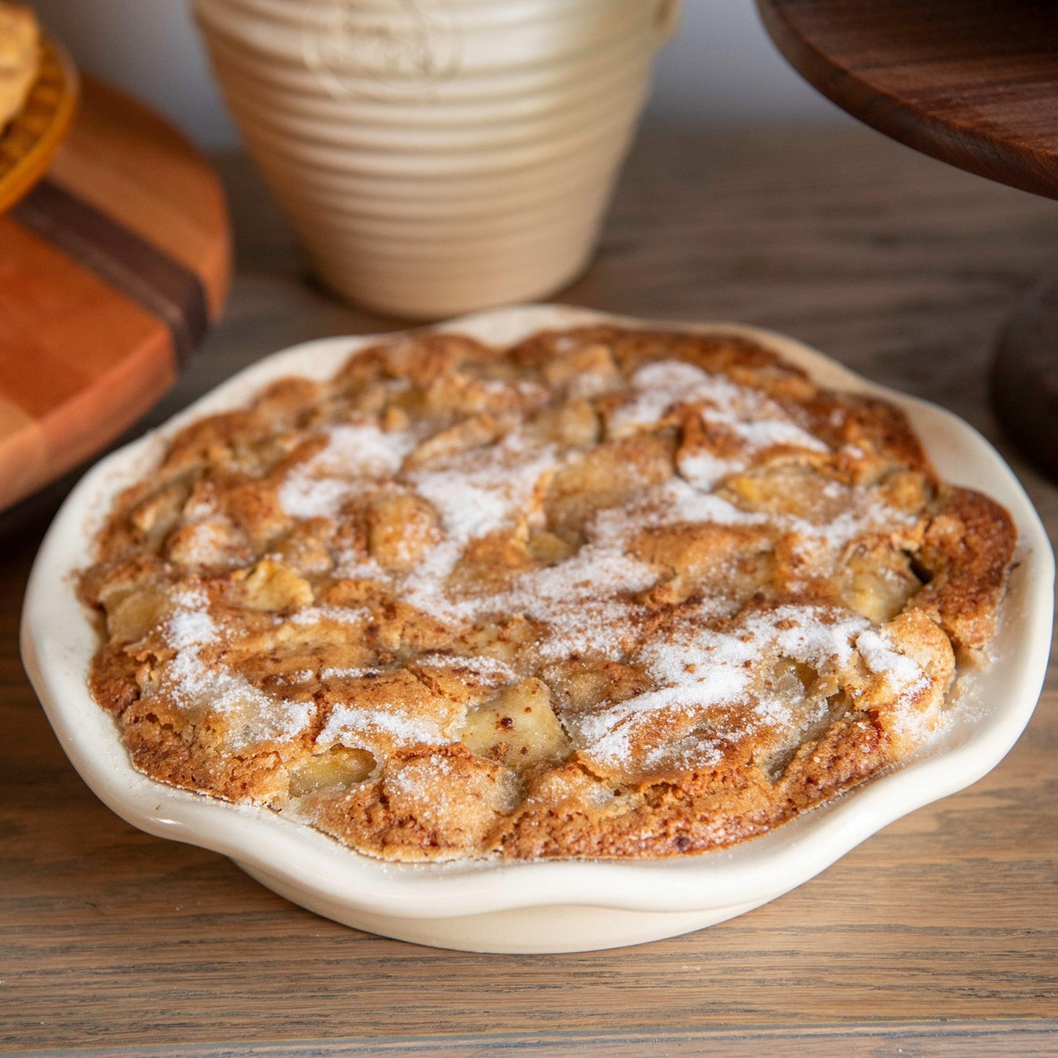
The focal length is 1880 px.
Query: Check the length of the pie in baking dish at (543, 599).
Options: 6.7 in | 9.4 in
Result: 9.4 in
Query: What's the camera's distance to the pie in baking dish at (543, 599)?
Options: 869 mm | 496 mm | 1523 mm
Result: 496 mm
